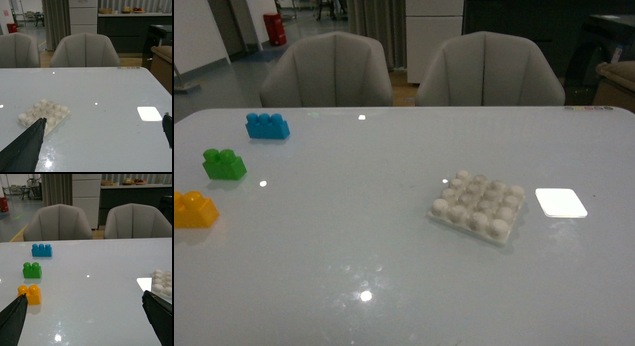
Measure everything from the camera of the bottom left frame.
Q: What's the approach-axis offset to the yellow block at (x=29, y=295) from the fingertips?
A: 23.3 centimetres.
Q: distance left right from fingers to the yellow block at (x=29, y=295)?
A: Left: 12.0 centimetres.
